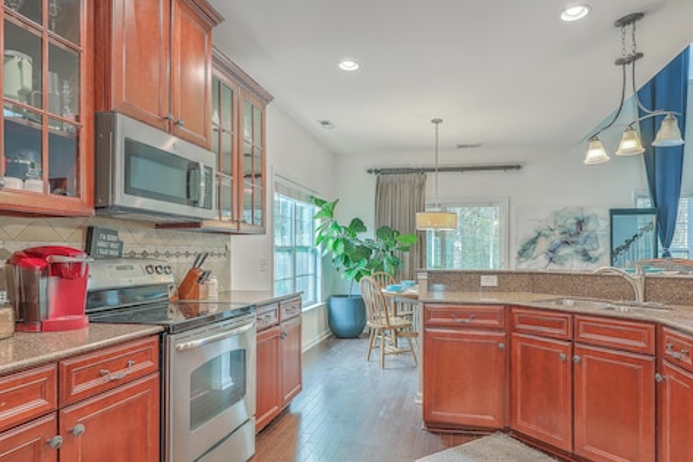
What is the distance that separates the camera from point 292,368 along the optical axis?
3.26 meters

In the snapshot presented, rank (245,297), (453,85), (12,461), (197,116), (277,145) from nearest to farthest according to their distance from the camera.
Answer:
(12,461)
(197,116)
(245,297)
(453,85)
(277,145)

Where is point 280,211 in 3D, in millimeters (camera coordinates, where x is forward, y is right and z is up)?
(4987, -735, 206)

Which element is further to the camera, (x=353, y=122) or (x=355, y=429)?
(x=353, y=122)

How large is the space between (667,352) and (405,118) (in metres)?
3.63

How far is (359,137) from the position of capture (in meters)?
5.78

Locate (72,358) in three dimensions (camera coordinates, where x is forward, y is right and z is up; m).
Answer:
(1.47, -0.90, -0.42)

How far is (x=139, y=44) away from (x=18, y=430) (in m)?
1.70

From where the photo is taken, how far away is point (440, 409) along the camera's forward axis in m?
2.79

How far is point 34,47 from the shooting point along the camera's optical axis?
1795 millimetres

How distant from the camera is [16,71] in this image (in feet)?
5.64

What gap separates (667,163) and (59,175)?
6.68 metres

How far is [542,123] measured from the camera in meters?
4.98

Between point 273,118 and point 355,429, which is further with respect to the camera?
point 273,118

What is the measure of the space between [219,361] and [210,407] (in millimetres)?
222

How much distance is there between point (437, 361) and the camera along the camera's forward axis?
2.82 m

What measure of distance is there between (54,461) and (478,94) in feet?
13.1

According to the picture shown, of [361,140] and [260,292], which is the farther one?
[361,140]

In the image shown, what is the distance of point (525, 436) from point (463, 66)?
108 inches

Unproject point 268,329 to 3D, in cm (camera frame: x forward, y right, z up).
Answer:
(287, -51, -66)

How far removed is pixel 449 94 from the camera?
13.4ft

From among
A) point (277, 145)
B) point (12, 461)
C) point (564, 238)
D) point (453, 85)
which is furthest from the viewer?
point (564, 238)

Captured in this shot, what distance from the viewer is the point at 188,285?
2.94 metres
